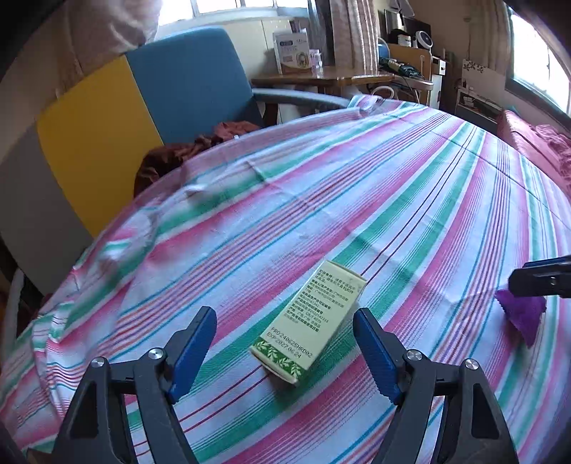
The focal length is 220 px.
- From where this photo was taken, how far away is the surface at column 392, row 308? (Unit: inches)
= 5.2
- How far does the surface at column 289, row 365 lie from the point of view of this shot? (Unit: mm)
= 94
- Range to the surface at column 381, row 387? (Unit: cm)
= 7.0
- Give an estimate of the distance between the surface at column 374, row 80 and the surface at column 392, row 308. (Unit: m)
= 1.001
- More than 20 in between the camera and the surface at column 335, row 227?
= No.
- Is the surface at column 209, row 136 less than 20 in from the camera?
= Yes.
